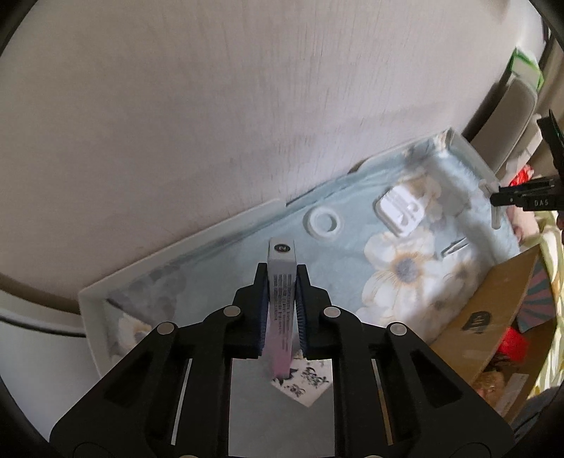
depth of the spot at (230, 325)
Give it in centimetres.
I'd estimate 7.3 centimetres.

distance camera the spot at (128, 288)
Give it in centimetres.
That's 21.5 centimetres.

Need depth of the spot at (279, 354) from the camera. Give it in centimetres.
14.3 centimetres or so.

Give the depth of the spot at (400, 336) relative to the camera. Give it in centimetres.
Looks like 6.2 centimetres.

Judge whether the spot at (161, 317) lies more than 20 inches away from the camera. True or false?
False

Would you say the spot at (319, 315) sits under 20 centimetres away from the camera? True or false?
True

